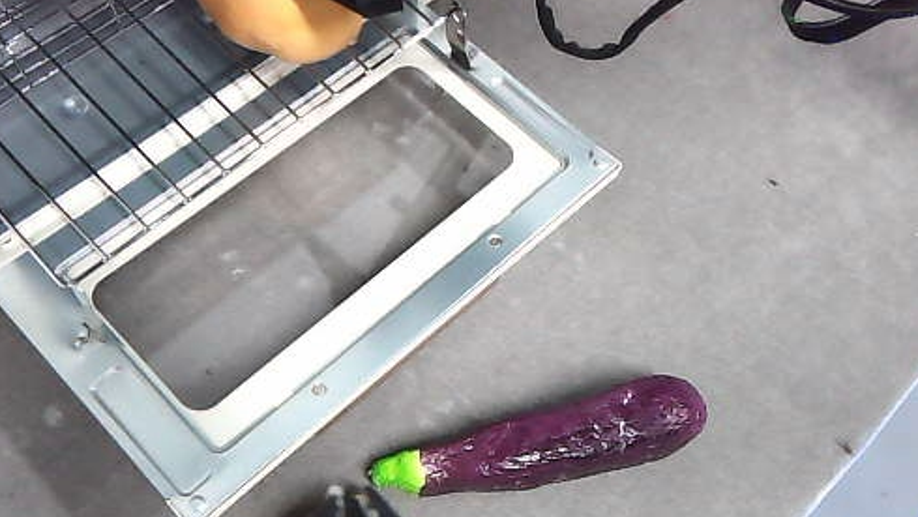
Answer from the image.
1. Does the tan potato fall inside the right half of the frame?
no
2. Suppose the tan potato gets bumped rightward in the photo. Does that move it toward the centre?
yes
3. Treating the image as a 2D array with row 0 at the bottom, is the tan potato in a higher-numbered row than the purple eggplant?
yes
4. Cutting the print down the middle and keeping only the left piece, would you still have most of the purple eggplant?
no
